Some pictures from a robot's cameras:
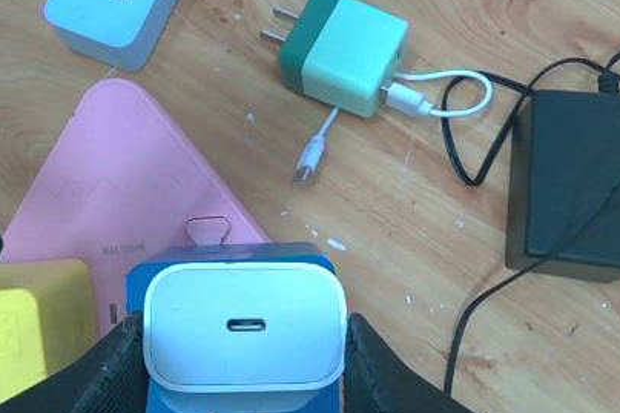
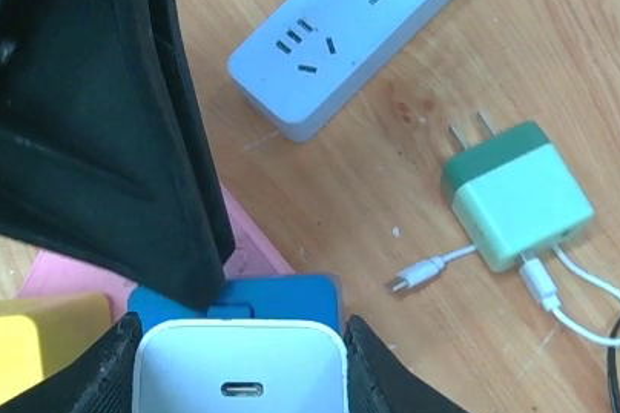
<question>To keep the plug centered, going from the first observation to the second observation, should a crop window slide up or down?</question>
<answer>Down.</answer>
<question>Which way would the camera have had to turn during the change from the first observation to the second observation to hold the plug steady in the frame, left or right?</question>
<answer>Right.</answer>
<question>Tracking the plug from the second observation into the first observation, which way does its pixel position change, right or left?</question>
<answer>Left.</answer>
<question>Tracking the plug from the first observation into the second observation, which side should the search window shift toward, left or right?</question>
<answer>Right.</answer>
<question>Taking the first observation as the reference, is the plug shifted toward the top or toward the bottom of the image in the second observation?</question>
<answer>Toward the bottom.</answer>
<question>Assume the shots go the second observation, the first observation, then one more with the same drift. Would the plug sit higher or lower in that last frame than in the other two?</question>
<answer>Higher.</answer>
